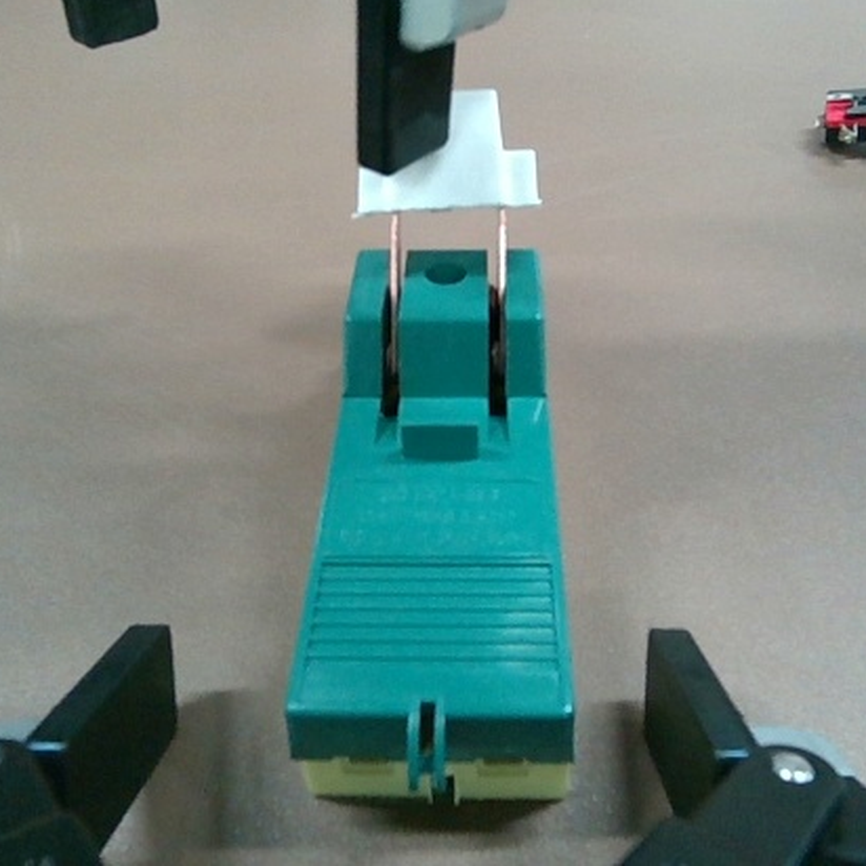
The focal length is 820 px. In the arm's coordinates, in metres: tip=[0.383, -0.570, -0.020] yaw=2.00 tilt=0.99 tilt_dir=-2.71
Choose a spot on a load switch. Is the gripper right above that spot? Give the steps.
Load switch: pixel (438, 574)
Spot straight below the gripper: (411, 678)
Error right in the picture ≈ 0.007 m
Error up in the picture ≈ -0.004 m
Picture right, in the arm's axes = (cos(yaw), sin(yaw)) = (cos(2.00), sin(2.00)) = (-0.416, 0.909)
Picture up, in the arm's axes = (-sin(yaw), cos(yaw)) = (-0.909, -0.416)
Move = error right × picture right + error up × picture up = 0.007 × (-0.416, 0.909) + (-0.004) × (-0.909, -0.416) = (0.001, 0.008) m
Goal = tip + move = (0.383, -0.570) + (0.001, 0.008) = (0.384, -0.562) m
Length of the move = √(0.001² + 0.008²) = 0.008 m
Lined up (within 0.02 m)? 0.008 < 0.02, so yes
